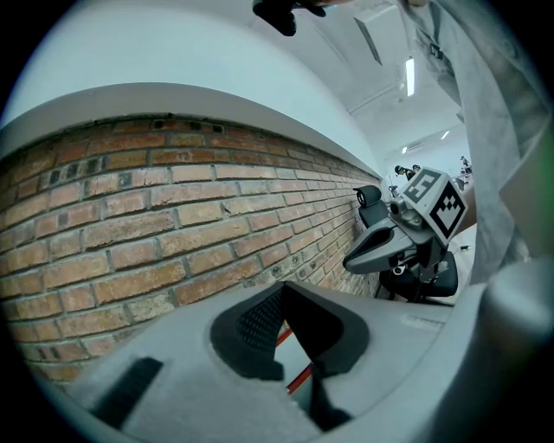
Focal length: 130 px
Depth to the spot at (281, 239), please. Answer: 18.0 inches
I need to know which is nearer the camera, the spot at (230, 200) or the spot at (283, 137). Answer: the spot at (230, 200)
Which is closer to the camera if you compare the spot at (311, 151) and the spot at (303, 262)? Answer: the spot at (303, 262)
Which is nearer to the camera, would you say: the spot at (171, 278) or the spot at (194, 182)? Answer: the spot at (171, 278)
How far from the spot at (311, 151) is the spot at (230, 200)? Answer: 24.9 inches
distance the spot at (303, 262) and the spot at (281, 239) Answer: 5.6 inches
